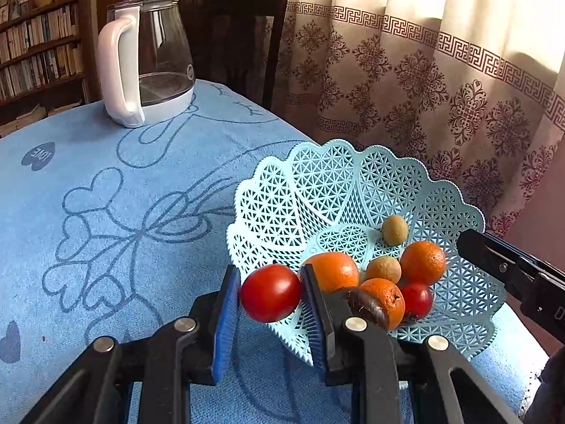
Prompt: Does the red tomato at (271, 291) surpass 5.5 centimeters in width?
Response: nope

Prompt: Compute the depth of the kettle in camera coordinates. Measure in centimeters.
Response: 31.5

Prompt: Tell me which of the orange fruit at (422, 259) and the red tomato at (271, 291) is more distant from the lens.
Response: orange fruit

